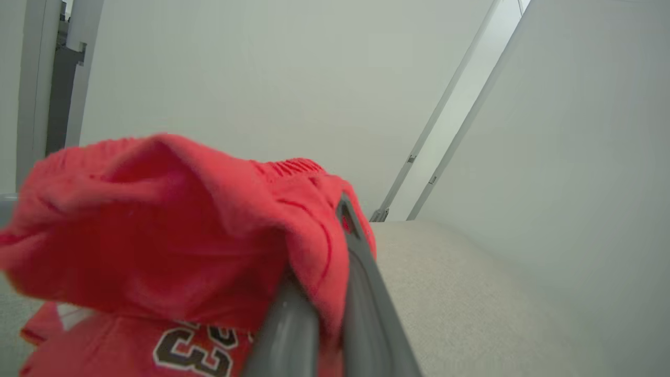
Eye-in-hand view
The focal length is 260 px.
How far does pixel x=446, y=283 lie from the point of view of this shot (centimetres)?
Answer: 40.8 centimetres.
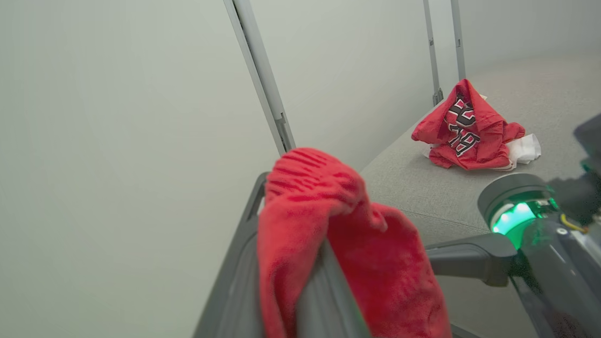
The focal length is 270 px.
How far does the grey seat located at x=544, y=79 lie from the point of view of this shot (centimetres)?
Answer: 73.0 centimetres.
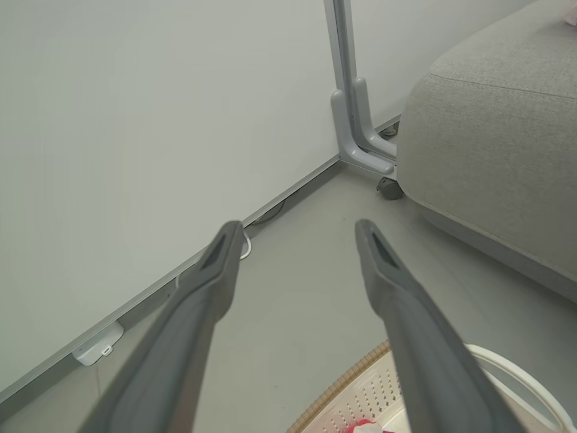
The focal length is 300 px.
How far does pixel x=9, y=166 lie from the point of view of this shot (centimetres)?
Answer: 39.9 centimetres.
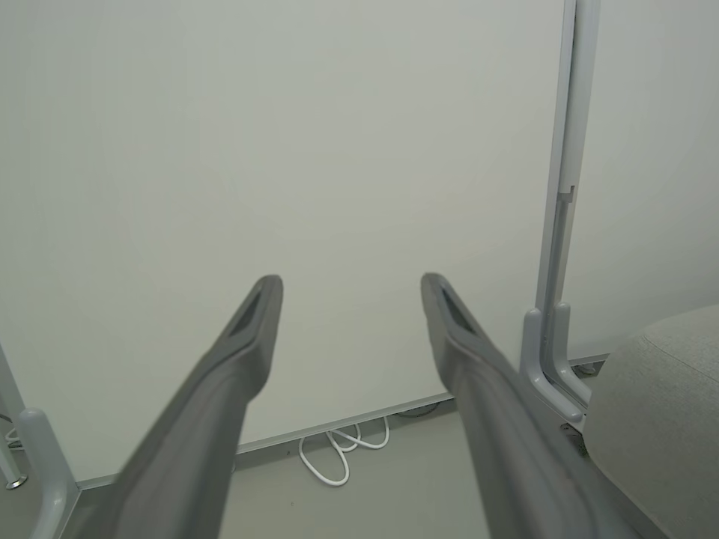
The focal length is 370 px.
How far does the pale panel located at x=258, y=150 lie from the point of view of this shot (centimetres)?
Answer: 54.7 centimetres.
